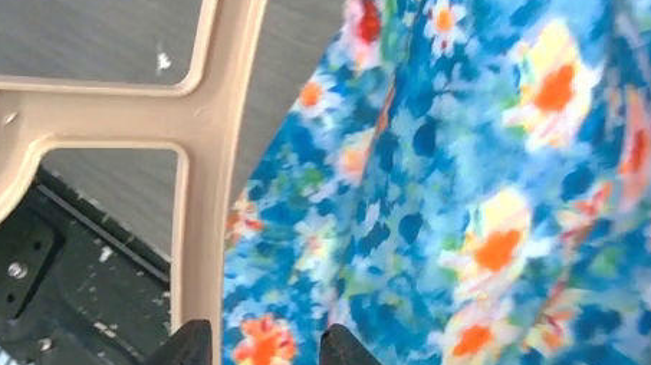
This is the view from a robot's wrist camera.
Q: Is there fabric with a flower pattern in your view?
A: Yes, there is.
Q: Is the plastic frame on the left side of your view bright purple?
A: No, it's beige.
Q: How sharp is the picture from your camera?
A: It is somewhat soft and blurry, especially on the cloth.
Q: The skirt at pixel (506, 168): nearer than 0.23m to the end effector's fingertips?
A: yes
